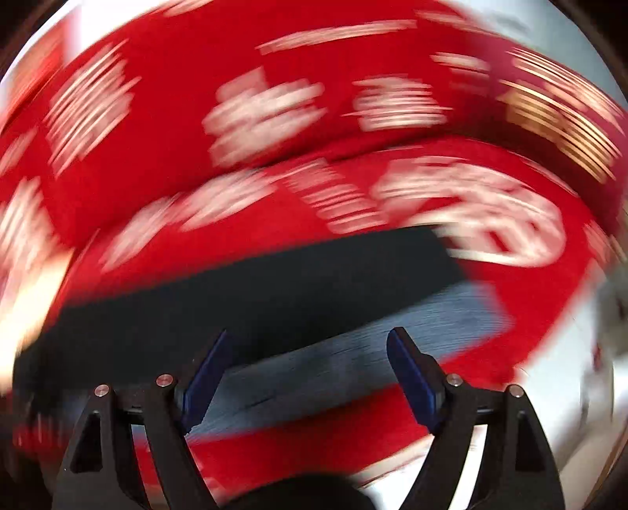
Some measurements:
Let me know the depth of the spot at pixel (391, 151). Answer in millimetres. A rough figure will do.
about 463 mm

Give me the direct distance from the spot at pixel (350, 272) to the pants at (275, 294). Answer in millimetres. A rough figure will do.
about 68 mm

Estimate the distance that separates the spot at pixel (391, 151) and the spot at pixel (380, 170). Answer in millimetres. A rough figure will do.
about 93 mm

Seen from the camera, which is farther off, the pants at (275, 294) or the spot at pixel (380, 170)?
the spot at pixel (380, 170)

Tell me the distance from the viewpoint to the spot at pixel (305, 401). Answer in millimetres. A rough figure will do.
about 152 mm

